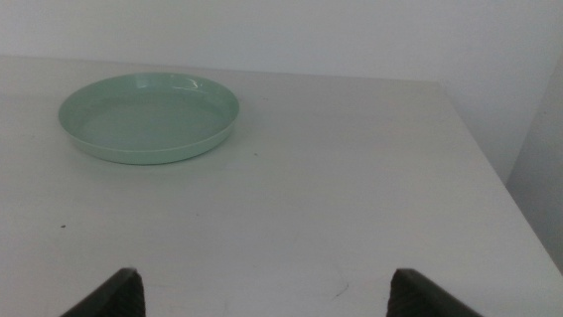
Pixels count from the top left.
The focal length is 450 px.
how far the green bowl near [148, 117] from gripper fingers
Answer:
Roughly 397 millimeters.
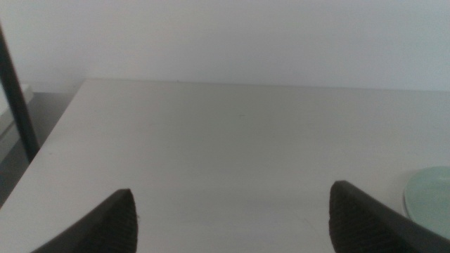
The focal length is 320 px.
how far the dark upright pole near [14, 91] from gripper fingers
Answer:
Roughly 400 millimeters.
